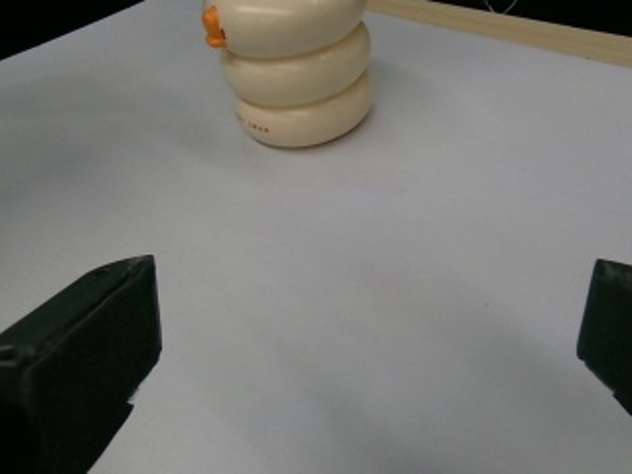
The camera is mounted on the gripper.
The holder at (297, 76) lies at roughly 25.8cm from the camera.
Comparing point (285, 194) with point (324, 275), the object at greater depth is point (285, 194).
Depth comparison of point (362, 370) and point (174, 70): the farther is point (174, 70).
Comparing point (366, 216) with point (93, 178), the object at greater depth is point (93, 178).
